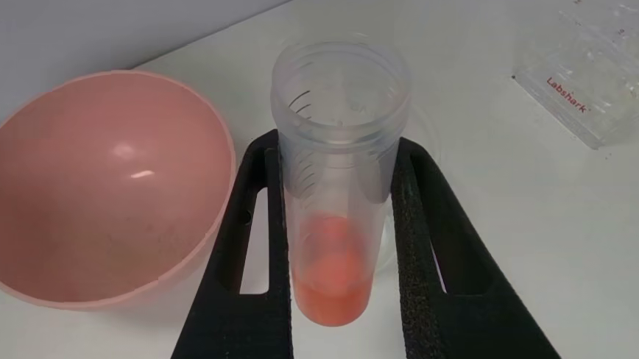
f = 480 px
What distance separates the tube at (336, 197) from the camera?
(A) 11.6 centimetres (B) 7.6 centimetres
A
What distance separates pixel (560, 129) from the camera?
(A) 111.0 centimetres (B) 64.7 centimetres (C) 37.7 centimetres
C
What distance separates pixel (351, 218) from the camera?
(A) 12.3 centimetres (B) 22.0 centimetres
A
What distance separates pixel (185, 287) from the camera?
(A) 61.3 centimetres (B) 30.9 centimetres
B
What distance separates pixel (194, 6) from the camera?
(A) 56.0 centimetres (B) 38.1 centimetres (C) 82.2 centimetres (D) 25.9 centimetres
B
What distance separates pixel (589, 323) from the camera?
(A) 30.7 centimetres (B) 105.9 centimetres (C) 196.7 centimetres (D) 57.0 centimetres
A
